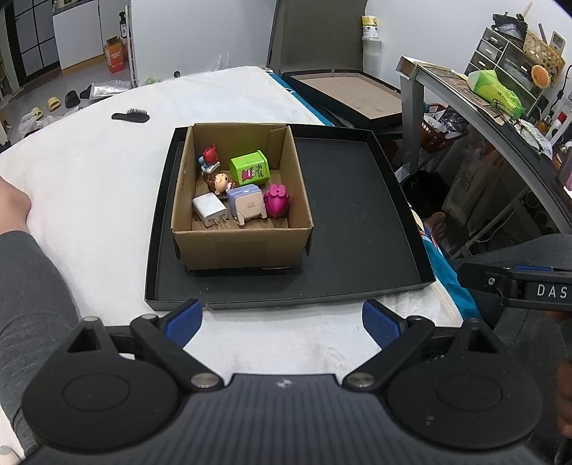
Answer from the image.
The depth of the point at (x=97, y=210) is 381 millimeters.
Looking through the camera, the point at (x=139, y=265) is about 343 millimeters away.
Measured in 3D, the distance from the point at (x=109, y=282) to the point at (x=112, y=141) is 360 millimeters.
